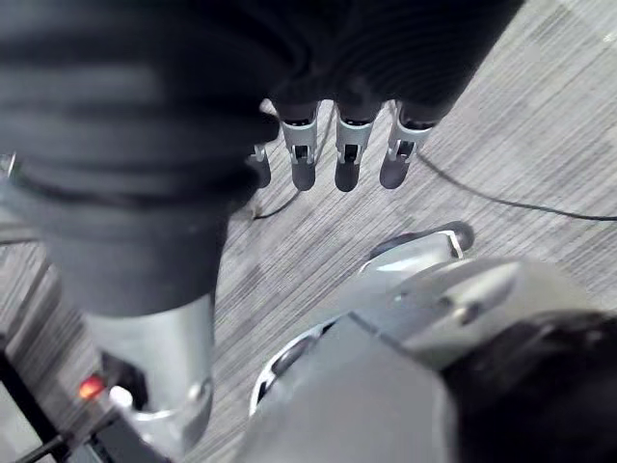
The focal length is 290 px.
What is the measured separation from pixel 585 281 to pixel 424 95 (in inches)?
24.34

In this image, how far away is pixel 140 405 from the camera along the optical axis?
8.4 centimetres

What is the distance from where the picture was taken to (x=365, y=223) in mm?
585

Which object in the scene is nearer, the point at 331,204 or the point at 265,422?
the point at 265,422

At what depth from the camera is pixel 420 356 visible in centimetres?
11.9

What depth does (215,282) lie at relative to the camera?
75 mm

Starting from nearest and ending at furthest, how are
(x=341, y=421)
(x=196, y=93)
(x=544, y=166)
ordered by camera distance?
(x=196, y=93)
(x=341, y=421)
(x=544, y=166)

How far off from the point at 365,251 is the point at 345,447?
0.51m

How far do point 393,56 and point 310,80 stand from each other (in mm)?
19

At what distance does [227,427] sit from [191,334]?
2.684ft

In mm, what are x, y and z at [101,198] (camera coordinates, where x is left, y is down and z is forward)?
(34, -7, 50)

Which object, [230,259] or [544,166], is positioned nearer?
[544,166]

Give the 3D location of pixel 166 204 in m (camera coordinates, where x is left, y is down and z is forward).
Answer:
(0.024, -0.006, 0.053)

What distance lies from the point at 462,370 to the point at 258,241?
0.57 m

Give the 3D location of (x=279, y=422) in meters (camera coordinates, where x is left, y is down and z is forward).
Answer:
(0.009, 0.077, 0.123)

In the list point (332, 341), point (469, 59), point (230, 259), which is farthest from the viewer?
point (230, 259)

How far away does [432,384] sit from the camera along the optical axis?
106 millimetres

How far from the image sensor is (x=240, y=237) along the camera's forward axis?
2.186 ft

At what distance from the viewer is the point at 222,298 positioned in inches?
27.45

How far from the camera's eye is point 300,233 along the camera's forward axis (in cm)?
62.7

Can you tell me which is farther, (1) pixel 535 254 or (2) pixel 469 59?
(1) pixel 535 254

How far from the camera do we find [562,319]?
113mm

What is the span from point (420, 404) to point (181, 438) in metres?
0.08
